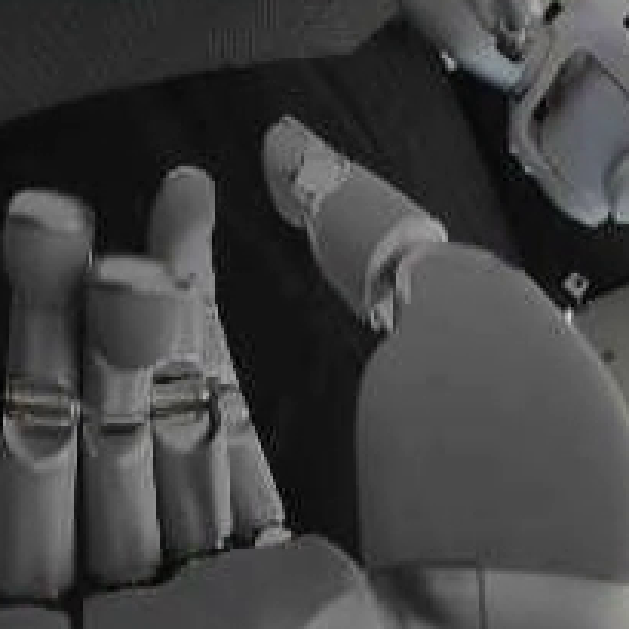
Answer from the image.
The range from the camera to the spot at pixel (108, 62) is 11.1 inches.
As for the spot at pixel (231, 10) and the spot at pixel (618, 348), the farther away is the spot at pixel (618, 348).
The z-distance from the camera to the spot at pixel (286, 16) is 17.2 inches.
The spot at pixel (302, 262) is at a depth of 32.5 inches.
